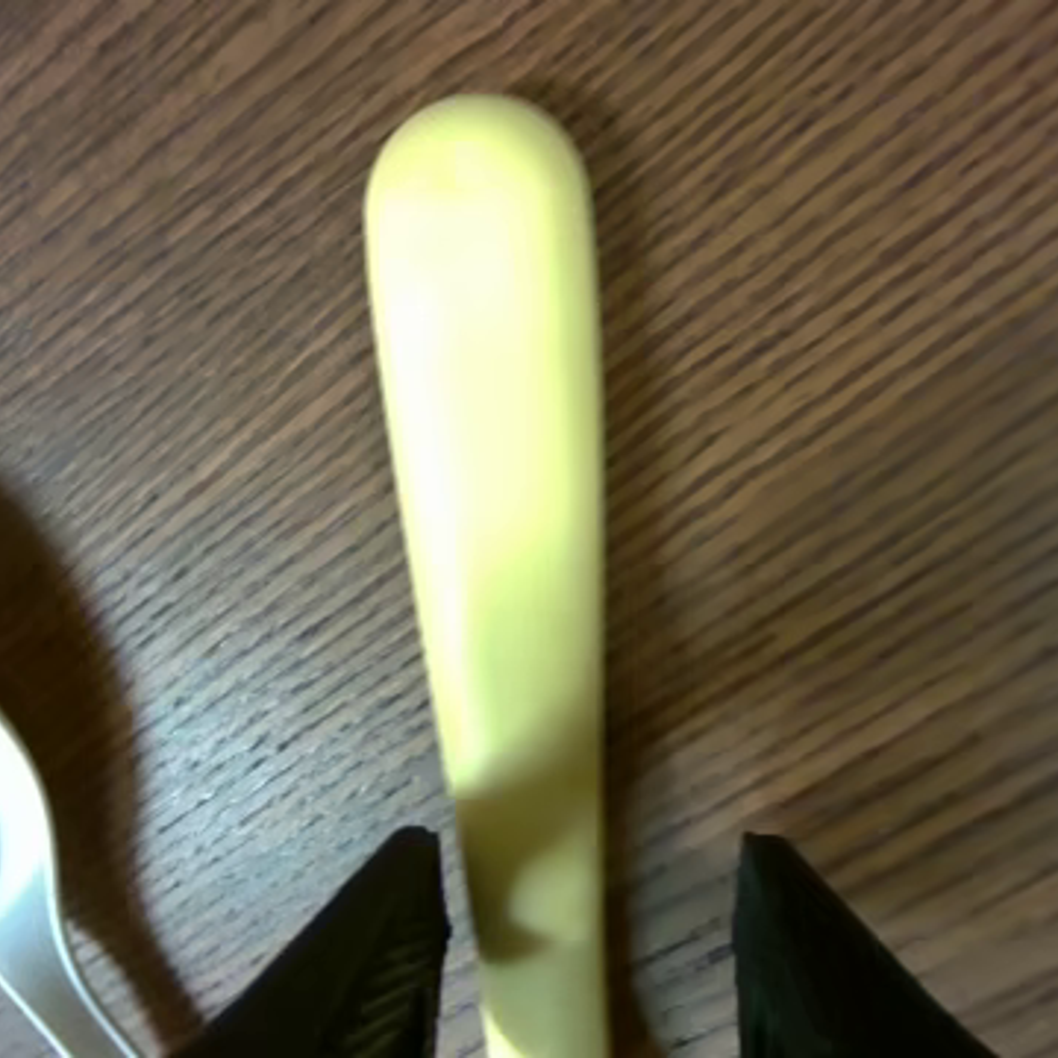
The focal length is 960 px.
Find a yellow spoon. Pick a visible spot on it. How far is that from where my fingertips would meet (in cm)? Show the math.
Where the fingertips would meet: at (585, 876), depth: about 9.5 cm
Yellow spoon: at (483, 248), depth: about 8.3 cm
Forward = object depth - fingertip depth = 8.3 - 9.5 = -1.2 cm
Right of the fingertips: about -0.9 cm
Down from the fingertips: about -5.9 cm
Distance = sqrt(forward^2 + right^2 + down^2) = sqrt((-1.2)^2 + (-0.9)^2 + (-5.9)^2) = 6.1 cm
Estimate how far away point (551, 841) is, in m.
0.097
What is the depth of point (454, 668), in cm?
9.4
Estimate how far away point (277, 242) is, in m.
0.105
